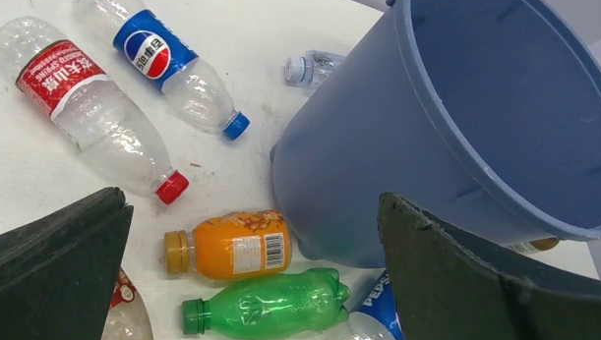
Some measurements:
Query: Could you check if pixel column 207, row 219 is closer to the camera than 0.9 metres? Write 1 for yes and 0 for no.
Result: 1
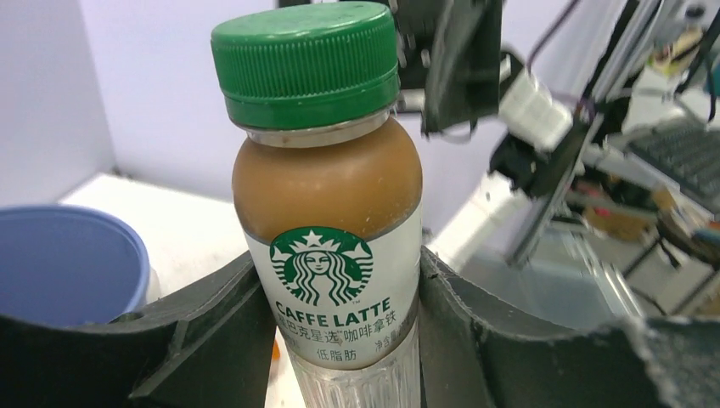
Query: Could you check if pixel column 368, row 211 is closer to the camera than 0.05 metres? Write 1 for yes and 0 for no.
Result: 0
